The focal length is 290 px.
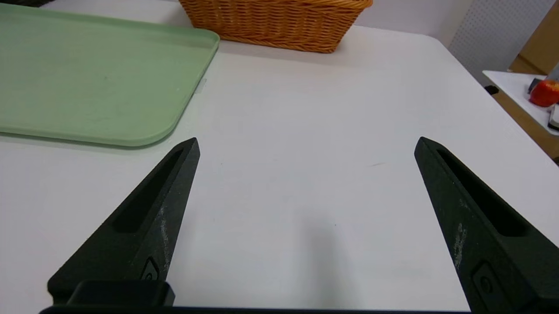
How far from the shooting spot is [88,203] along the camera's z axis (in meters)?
0.20

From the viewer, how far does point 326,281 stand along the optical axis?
0.17 meters

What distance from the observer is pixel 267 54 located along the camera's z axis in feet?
1.40

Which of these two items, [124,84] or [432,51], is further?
[432,51]

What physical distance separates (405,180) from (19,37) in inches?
19.52

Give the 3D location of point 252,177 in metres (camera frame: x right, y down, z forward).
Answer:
(-0.024, 0.014, 0.233)

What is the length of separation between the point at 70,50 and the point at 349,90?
35.8 cm

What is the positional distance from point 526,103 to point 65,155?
3.807ft

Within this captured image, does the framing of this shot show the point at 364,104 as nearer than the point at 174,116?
No

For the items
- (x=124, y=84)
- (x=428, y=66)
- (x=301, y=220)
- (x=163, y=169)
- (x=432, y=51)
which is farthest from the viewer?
(x=432, y=51)

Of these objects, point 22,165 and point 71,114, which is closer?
point 22,165

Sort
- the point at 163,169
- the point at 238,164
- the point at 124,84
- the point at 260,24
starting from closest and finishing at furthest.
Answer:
1. the point at 163,169
2. the point at 238,164
3. the point at 124,84
4. the point at 260,24

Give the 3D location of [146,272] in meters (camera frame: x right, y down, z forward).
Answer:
(-0.037, 0.031, 0.077)

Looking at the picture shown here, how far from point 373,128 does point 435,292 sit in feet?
0.59

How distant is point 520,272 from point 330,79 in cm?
35.3

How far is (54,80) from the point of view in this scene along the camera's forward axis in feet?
0.99

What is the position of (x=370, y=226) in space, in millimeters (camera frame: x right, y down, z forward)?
(66, 49, 211)

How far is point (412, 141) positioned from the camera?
0.30 m

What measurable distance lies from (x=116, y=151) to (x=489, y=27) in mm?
1515

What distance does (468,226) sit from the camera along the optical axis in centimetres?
8.8

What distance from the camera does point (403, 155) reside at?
11.09 inches

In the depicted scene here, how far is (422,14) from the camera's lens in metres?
0.57

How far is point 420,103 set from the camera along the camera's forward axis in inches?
14.64
